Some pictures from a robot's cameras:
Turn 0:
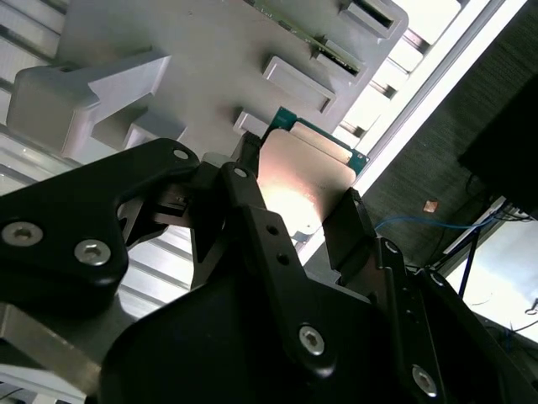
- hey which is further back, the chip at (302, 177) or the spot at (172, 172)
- the chip at (302, 177)
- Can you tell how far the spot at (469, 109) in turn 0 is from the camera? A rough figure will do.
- about 111 cm
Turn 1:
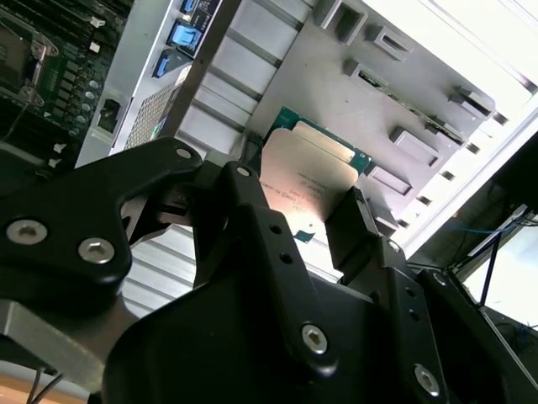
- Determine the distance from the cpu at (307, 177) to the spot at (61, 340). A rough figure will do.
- about 11 cm
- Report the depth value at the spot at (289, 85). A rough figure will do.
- about 34 cm
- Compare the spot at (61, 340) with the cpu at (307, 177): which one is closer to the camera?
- the spot at (61, 340)
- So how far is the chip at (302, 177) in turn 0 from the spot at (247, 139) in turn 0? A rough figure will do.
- about 3 cm
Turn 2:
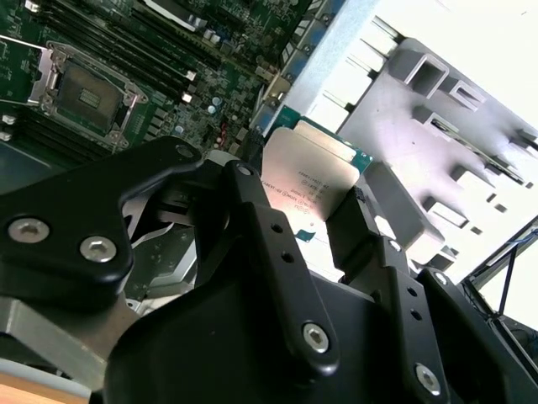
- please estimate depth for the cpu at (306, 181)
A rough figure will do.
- about 14 cm
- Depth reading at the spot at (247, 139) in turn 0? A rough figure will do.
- about 14 cm
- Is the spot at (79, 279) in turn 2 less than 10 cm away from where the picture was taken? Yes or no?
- yes
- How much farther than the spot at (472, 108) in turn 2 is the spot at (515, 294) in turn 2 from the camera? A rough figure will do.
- about 112 cm
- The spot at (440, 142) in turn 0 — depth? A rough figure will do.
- about 117 cm
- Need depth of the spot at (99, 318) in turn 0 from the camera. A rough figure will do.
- about 6 cm
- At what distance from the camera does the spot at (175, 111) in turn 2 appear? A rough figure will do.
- about 34 cm
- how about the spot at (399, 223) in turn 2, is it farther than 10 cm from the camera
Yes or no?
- yes
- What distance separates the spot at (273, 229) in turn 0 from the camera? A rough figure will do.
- about 9 cm
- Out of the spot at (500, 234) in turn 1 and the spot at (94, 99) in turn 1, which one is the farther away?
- the spot at (500, 234) in turn 1
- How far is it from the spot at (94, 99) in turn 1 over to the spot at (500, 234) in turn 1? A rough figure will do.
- about 145 cm
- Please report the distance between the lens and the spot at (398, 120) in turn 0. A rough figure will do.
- about 28 cm
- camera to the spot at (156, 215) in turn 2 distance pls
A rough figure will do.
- about 11 cm
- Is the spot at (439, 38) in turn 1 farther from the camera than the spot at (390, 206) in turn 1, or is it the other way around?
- the spot at (390, 206) in turn 1
